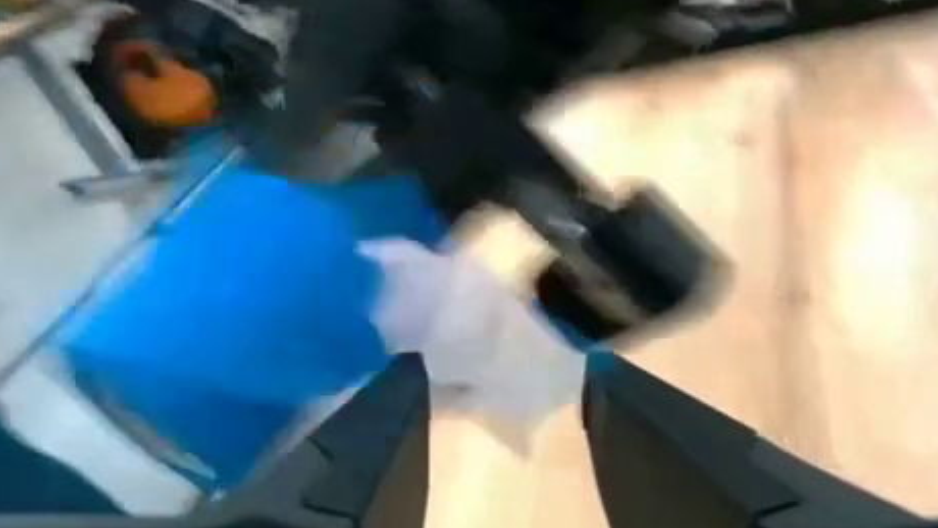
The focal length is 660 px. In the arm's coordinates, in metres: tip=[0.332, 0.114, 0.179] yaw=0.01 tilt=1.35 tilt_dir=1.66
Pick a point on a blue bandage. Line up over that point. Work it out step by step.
Blue bandage: at (235, 312)
Going straight down, the gripper lands: below the picture
Error right in the picture ≈ -0.058 m
Error up in the picture ≈ 0.036 m
Picture right, in the arm's axes = (cos(yaw), sin(yaw)) = (cos(0.01), sin(0.01)) = (1.000, 0.010)
Picture up, in the arm's axes = (-sin(yaw), cos(yaw)) = (-0.010, 1.000)
Move = error right * picture right + error up * picture up = -0.058 * (1.000, 0.010) + 0.036 * (-0.010, 1.000) = (-0.058, 0.035) m
Target = tip + move = (0.332, 0.114) + (-0.058, 0.035) = (0.274, 0.149) m
Length of the move = sqrt((-0.058)^2 + 0.035^2) = 0.068 m
Lined up already (within 0.02 m)? 0.068 >= 0.02, so no
